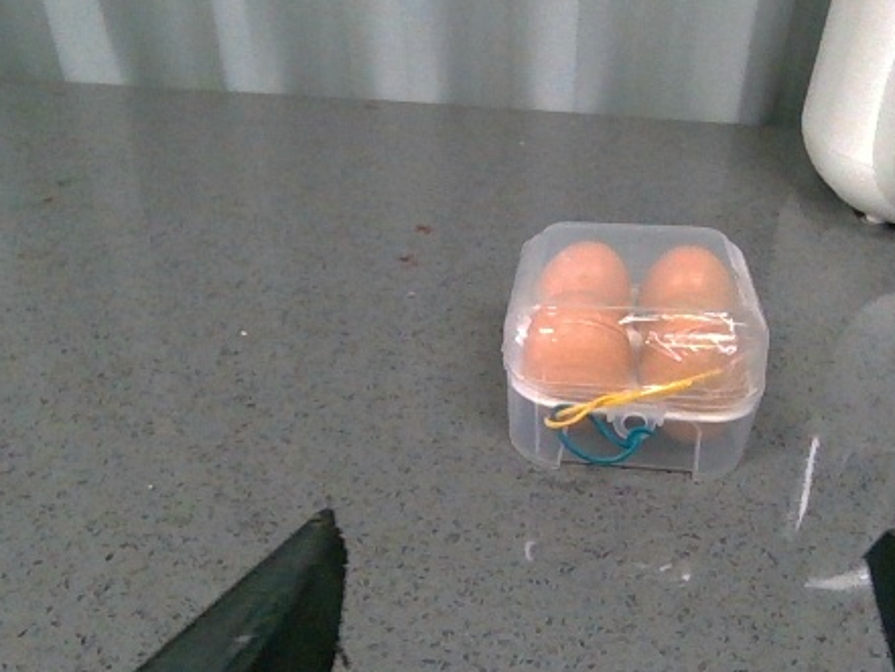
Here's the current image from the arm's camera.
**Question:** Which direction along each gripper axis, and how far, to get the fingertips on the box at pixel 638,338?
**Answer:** The hand-frame displacement from the fingertips to the box at pixel 638,338 is 3.1 centimeters to the right, 7.6 centimeters down and 19.8 centimeters forward.

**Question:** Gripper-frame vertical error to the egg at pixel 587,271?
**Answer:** In the tool frame, the vertical correction needed to align with the egg at pixel 587,271 is 6.4 centimeters down.

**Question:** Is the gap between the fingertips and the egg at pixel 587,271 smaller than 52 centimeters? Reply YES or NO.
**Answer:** YES.

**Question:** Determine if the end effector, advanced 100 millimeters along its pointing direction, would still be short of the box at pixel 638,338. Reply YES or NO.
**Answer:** YES.

